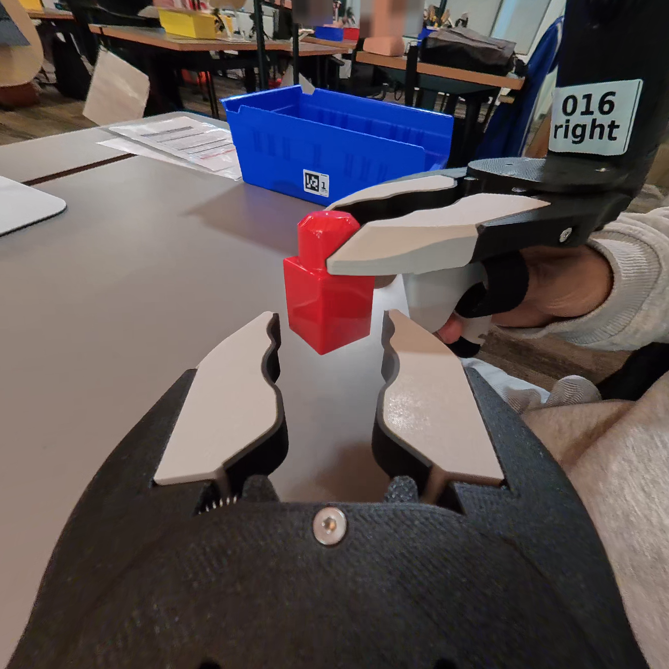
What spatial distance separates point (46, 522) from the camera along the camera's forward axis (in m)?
0.15

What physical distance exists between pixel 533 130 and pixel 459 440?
14.471ft

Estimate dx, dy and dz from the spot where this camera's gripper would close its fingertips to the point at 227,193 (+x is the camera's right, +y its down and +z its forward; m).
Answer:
(-0.157, -0.200, 0.272)

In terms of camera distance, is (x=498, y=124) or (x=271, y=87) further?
(x=271, y=87)

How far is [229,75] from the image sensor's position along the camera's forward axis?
4949 millimetres

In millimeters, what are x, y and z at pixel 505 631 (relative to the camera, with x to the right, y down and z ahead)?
(24, 41, 39)

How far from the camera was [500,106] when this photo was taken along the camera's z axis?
1368 millimetres

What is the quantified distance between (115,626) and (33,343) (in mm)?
272

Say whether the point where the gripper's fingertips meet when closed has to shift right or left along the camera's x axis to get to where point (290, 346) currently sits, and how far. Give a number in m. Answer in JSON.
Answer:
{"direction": "left", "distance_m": 0.036}

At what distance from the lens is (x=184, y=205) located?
383 mm

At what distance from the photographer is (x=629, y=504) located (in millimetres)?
150

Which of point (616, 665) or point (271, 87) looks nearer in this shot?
point (616, 665)

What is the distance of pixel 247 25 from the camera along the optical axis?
2.23m

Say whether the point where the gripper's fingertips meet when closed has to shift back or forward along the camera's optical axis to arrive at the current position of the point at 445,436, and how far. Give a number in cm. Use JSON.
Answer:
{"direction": "back", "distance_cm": 7.4}

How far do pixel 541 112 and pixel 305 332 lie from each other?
15.026ft

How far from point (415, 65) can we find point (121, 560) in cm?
175.5

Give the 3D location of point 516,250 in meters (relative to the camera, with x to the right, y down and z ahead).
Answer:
(0.072, -0.033, 0.111)

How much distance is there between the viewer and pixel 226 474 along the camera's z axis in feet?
0.20

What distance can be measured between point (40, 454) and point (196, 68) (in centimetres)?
253.6

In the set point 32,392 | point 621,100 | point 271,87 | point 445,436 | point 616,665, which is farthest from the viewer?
point 271,87

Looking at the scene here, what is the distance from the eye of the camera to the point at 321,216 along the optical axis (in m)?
0.11

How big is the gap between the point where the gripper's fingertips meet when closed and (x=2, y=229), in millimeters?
403

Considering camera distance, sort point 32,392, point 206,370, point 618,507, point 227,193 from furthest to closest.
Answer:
1. point 227,193
2. point 32,392
3. point 618,507
4. point 206,370

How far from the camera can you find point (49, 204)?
345 millimetres

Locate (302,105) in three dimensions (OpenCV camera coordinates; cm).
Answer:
(-5.7, -41.6, 50.8)

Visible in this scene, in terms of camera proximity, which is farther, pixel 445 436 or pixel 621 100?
pixel 621 100

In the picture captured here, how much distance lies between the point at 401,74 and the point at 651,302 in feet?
5.51
